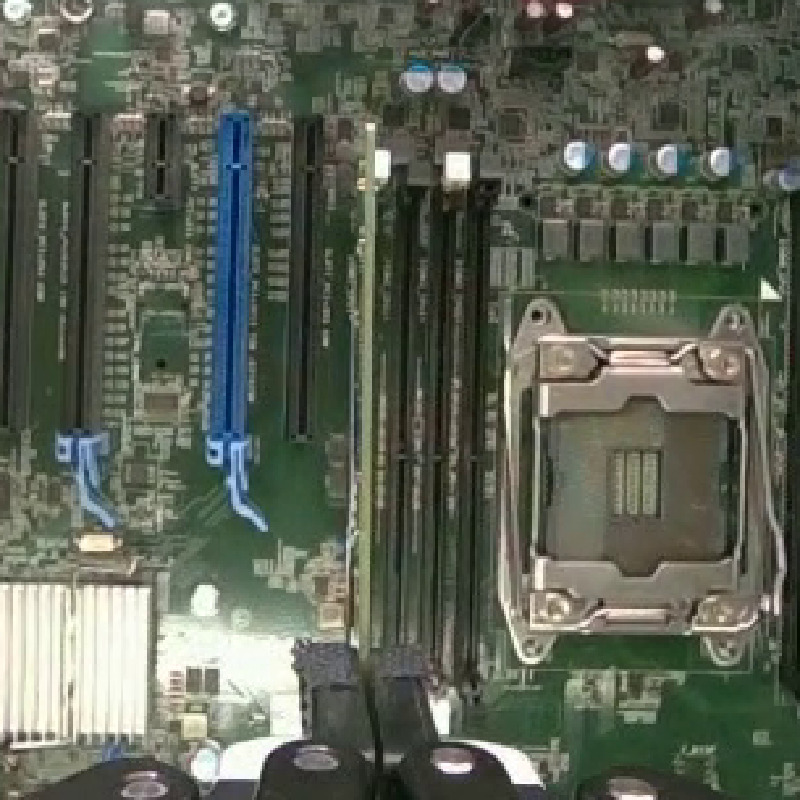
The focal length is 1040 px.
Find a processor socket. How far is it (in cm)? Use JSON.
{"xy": [630, 476], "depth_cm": 29.6}
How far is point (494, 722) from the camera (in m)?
0.296
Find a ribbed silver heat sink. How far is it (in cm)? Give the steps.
Position in the image: (74, 664)
Edges: (69, 583), (69, 743)
Size in the image = 743 - 583 = 160 px
Physical size: about 4.4 cm
Depth = focal length * physical size / size in the image = 1040 * 4.4 / 160 = 28.6 cm
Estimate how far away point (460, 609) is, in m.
0.295
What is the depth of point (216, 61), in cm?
29.8
